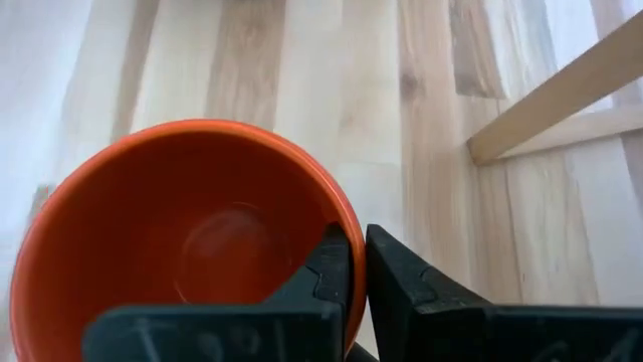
- At which pixel can you see the orange-red mug, and how far away, in centimeters?
= (192,241), 13cm
